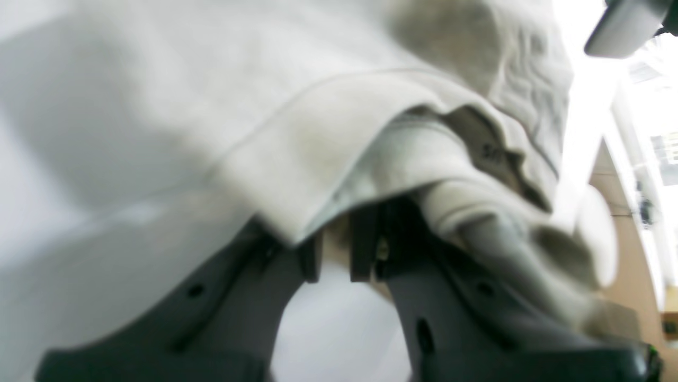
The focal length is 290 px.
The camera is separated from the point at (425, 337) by 7.5 cm.
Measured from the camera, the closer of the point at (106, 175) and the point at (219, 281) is the point at (219, 281).
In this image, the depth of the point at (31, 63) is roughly 8.1 cm.
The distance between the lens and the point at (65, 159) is 8.5 cm.
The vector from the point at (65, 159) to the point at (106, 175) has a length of 1.1 cm.
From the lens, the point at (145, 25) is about 10.0 cm away.
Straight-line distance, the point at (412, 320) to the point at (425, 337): 0.7 cm.
